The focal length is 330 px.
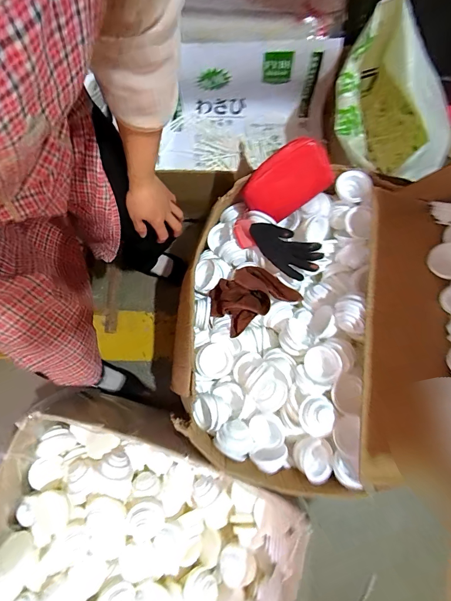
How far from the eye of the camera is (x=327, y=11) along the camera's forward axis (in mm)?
907

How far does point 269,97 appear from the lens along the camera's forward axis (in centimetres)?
111.1

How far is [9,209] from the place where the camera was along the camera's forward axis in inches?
16.09

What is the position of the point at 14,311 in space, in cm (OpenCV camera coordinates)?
(-31.0, 1.6, 49.3)

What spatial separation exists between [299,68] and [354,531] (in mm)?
1402

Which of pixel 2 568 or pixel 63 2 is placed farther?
pixel 2 568

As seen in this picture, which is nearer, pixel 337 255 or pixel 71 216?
pixel 71 216

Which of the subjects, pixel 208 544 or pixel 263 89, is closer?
pixel 208 544

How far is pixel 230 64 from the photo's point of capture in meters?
1.028

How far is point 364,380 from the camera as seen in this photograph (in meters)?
0.580

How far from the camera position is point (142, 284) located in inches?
41.74

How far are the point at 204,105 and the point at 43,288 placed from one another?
0.930 metres

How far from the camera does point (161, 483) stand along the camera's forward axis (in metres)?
0.774

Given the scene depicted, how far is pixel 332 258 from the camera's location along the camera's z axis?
0.736m

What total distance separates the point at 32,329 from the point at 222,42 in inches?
38.75

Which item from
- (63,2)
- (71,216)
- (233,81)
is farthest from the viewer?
(233,81)

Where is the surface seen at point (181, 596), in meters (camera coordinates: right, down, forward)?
(-0.094, 0.629, 0.713)

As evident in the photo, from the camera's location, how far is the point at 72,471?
713 millimetres

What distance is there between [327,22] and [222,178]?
0.515 metres

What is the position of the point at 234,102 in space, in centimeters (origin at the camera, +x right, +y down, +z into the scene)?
(3.1, -67.5, 114.1)

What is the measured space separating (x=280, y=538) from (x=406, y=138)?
1138 millimetres

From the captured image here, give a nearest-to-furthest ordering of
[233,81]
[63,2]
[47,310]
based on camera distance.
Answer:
[63,2]
[47,310]
[233,81]

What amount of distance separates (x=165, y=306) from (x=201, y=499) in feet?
1.743
